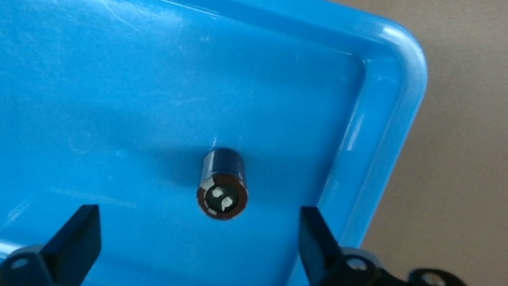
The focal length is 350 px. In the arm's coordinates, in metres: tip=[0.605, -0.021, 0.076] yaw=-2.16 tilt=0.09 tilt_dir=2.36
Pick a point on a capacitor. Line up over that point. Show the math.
Capacitor: at (221, 194)
Where the gripper would land: (204, 190)
Gap right in the image: about 0.009 m
Gap up in the image: about -0.003 m
Image right, in the arm's axes = (cos(yaw), sin(yaw)) = (cos(-2.16), sin(-2.16)) = (-0.556, -0.831)
Image up, in the arm's axes = (-sin(yaw), cos(yaw)) = (0.831, -0.556)
Move = gap right * image right + gap up * image up = 0.009 * (-0.556, -0.831) + (-0.003) * (0.831, -0.556) = (-0.007, -0.006) m
Goal = tip + move = (0.605, -0.021) + (-0.007, -0.006) = (0.598, -0.027) m
Length of the move = sqrt((-0.007)^2 + (-0.006)^2) = 0.009 m
Lined up to begin with (within 0.02 m)? 0.009 < 0.02, so yes
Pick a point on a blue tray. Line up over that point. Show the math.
Blue tray: at (94, 61)
Where the gripper would land: (204, 190)
Gap right in the image: about -0.074 m
Gap up in the image: about 0.072 m
Image right, in the arm's axes = (cos(yaw), sin(yaw)) = (cos(-2.16), sin(-2.16)) = (-0.556, -0.831)
Image up, in the arm's axes = (-sin(yaw), cos(yaw)) = (0.831, -0.556)
Move = gap right * image right + gap up * image up = -0.074 * (-0.556, -0.831) + 0.072 * (0.831, -0.556) = (0.101, 0.021) m
Goal = tip + move = (0.605, -0.021) + (0.101, 0.021) = (0.706, 0.000) m
Length of the move = sqrt(0.101^2 + 0.021^2) = 0.103 m
Lined up to begin with (within 0.02 m)? 0.103 >= 0.02, so no
